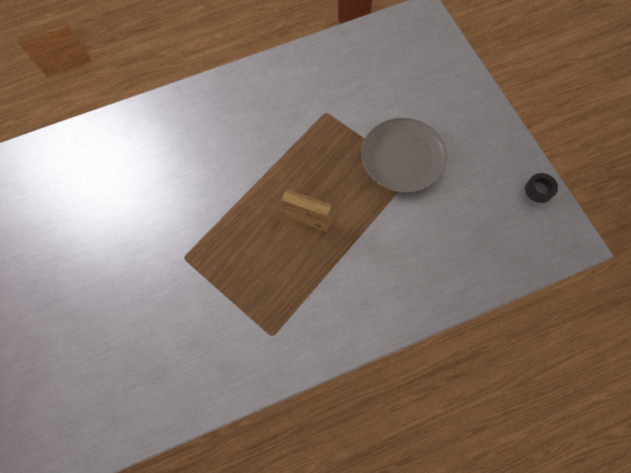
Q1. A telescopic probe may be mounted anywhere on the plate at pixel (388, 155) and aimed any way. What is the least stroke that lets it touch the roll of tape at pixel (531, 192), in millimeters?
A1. 150

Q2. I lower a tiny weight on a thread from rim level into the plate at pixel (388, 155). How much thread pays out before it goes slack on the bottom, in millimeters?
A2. 15

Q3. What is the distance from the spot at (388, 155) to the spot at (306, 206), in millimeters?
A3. 219

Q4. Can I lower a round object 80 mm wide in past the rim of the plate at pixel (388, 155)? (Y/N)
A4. Y.

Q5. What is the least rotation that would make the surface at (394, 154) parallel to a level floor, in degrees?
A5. 0

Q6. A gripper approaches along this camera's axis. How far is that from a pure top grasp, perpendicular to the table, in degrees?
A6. 20

